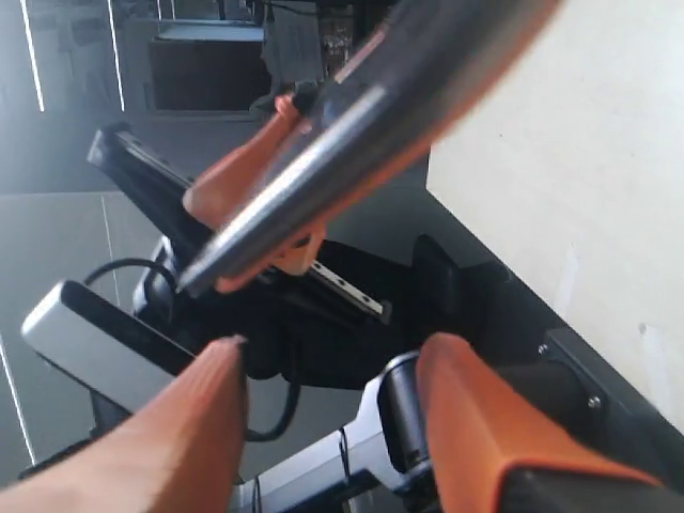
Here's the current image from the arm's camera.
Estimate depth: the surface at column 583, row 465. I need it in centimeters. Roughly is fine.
7 centimeters.
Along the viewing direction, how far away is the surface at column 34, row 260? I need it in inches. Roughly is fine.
54 inches.
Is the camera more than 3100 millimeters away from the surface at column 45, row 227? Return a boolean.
False
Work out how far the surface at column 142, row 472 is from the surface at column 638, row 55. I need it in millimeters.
439 millimeters.
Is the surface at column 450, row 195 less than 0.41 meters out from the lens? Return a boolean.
False
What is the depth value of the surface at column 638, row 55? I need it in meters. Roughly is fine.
0.39 meters.
